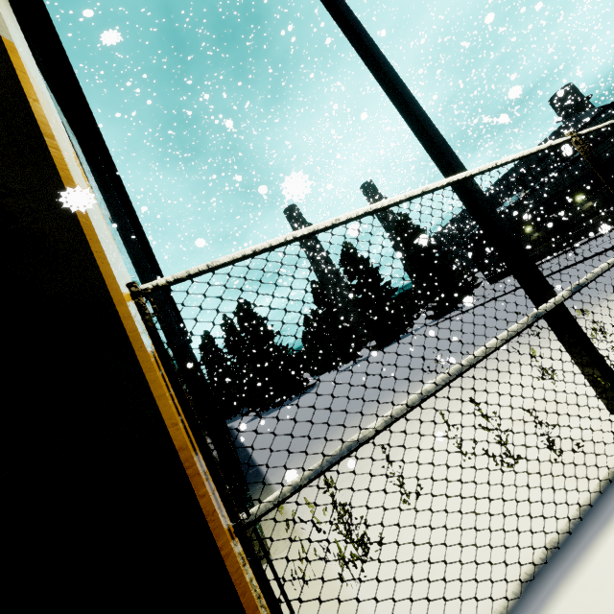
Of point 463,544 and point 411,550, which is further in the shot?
point 411,550

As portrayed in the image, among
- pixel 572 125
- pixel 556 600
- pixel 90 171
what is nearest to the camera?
pixel 556 600

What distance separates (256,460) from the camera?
470 inches

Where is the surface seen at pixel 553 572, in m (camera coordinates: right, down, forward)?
(1.65, 1.77, 2.05)

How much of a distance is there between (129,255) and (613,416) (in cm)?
1359

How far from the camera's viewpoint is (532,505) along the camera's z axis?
8.79 ft

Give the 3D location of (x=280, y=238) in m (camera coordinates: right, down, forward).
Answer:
(-0.21, -0.55, 2.46)

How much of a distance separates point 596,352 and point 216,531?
399 cm

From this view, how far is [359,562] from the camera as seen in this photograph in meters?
3.14

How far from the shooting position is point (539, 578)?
6.75 feet

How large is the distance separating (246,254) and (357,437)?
155cm

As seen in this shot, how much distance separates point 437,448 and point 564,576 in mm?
2652

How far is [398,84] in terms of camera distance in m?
3.93

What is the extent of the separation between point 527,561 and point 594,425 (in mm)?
1877

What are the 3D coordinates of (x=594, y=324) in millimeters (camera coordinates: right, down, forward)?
(5787, 357, 6184)

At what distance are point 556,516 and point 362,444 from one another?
180 cm

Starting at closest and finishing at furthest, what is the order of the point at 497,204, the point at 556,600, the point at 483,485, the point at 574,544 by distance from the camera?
1. the point at 556,600
2. the point at 574,544
3. the point at 483,485
4. the point at 497,204

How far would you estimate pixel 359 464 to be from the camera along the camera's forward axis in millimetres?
6074

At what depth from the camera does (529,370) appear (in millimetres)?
5684

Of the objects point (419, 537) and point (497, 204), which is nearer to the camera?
point (419, 537)

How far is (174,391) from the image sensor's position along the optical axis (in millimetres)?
1917

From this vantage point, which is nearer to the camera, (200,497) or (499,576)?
(200,497)

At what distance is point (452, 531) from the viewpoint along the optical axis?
2.87 meters
